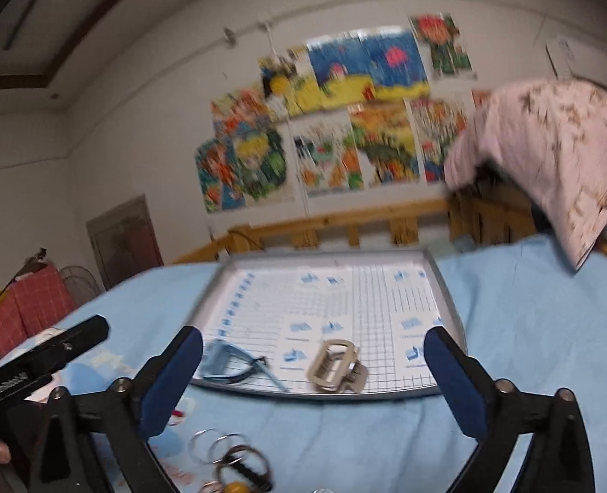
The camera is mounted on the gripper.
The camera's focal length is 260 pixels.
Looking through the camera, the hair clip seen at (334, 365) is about ten inches away.
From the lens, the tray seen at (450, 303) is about twelve inches away.
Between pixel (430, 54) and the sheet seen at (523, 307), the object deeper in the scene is pixel (430, 54).
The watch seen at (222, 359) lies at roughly eleven inches from the camera.
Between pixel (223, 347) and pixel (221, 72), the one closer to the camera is pixel (223, 347).
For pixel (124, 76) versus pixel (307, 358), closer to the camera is pixel (307, 358).
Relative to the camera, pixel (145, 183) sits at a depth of fifty-six inches.
